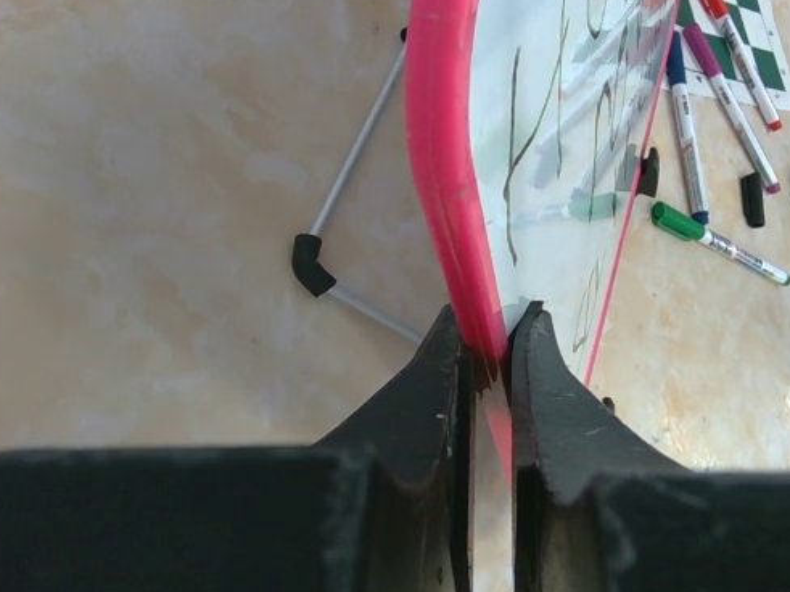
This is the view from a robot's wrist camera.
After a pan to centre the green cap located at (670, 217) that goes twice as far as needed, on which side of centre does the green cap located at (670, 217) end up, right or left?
left
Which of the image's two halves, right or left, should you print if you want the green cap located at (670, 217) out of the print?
left
